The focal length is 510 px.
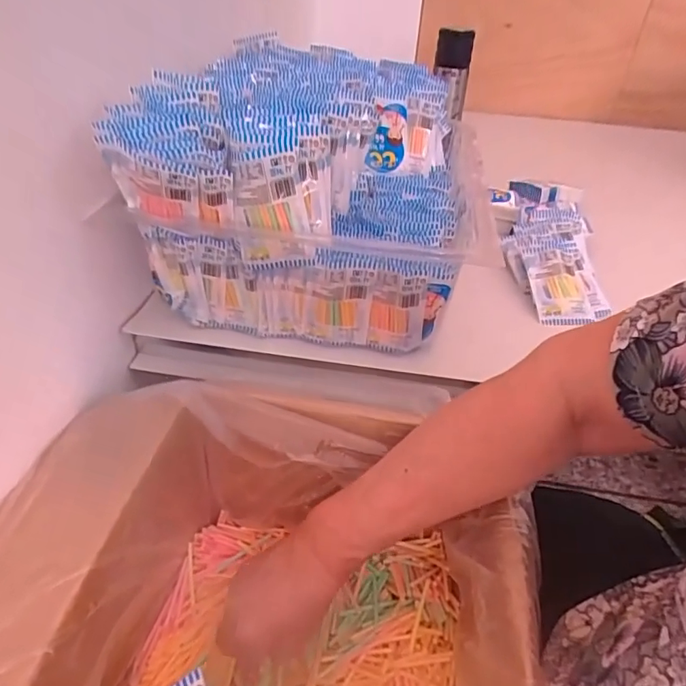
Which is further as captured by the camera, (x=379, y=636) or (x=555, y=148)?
(x=555, y=148)

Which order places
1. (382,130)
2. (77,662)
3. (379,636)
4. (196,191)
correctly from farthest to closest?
(382,130), (379,636), (196,191), (77,662)

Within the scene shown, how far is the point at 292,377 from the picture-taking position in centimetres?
54.5

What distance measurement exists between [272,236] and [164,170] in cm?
9.7

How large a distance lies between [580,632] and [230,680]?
0.927 ft

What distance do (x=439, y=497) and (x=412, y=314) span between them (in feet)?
0.57

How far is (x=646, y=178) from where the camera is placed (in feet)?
4.67

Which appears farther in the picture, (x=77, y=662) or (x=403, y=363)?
(x=403, y=363)

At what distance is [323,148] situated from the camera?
421 millimetres

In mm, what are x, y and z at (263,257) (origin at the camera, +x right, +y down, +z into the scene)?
(-70, -75, 444)

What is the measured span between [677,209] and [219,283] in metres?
1.48

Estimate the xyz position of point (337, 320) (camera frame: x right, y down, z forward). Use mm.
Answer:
(-5, -21, 480)

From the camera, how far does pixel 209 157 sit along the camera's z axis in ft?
1.25

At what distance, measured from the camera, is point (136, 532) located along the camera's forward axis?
13.46 inches

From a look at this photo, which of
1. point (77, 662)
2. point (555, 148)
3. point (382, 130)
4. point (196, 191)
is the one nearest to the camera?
point (77, 662)

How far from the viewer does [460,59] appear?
0.99m

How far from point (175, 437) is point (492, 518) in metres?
0.24

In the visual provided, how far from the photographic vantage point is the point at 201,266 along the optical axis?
467mm

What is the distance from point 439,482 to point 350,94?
0.42 meters

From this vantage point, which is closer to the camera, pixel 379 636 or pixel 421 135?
pixel 379 636

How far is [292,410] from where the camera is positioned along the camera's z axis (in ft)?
1.37

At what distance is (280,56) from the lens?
2.083 feet

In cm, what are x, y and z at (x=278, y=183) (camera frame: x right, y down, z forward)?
(-5.2, -12.7, 40.4)
